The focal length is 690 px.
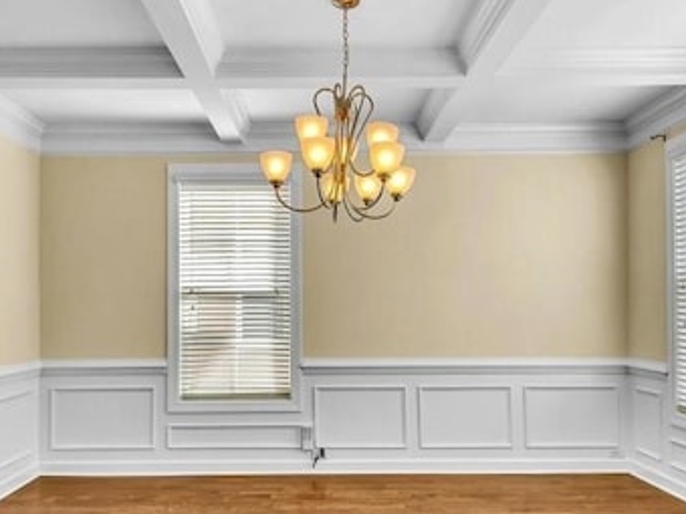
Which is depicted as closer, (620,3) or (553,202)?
(620,3)

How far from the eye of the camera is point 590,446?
17.5ft

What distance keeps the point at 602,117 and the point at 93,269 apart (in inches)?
159

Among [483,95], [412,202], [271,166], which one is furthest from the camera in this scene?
[412,202]

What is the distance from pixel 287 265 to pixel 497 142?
189cm

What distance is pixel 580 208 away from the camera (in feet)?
18.0

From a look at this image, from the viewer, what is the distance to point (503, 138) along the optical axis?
17.9 ft

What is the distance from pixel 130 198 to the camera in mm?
5299

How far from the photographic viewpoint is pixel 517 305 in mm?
5410

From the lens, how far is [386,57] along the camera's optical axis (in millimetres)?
3904

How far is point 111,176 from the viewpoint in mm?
5303

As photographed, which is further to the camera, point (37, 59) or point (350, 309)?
point (350, 309)

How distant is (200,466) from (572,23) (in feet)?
12.8

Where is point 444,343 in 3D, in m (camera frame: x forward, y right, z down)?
(5.36, 0.79, 0.69)

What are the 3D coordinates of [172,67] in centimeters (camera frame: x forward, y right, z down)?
(386, -95, -104)

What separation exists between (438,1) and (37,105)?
2.93 metres

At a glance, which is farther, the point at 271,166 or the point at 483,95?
the point at 483,95

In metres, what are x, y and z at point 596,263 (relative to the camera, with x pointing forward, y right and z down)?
(5.46, 1.98, 0.06)

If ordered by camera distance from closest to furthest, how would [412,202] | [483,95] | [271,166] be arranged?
[271,166], [483,95], [412,202]

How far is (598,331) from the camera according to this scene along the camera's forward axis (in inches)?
214

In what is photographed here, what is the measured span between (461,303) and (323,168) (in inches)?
102

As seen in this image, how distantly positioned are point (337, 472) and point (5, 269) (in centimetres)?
284

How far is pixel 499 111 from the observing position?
5.06 meters
